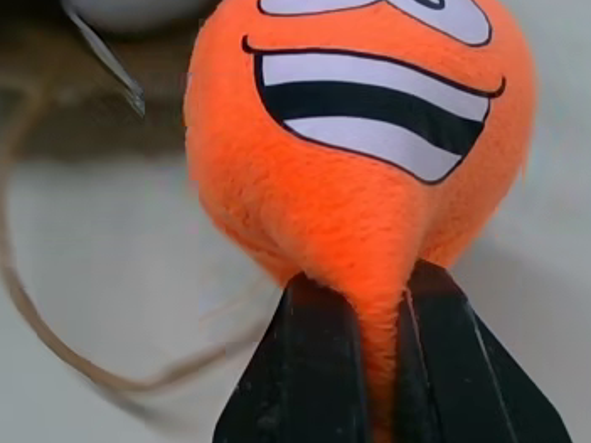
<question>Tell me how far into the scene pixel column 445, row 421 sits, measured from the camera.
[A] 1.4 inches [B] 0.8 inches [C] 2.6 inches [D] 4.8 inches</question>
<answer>C</answer>
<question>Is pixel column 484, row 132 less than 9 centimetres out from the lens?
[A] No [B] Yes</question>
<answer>A</answer>
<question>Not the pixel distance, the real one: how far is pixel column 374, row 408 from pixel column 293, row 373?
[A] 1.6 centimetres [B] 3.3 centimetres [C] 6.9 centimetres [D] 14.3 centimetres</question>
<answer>A</answer>
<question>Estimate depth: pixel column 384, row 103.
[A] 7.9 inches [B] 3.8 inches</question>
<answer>B</answer>
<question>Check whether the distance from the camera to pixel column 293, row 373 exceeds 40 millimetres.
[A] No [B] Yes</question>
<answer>B</answer>
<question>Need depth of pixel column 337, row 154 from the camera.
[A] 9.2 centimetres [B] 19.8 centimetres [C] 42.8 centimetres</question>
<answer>A</answer>
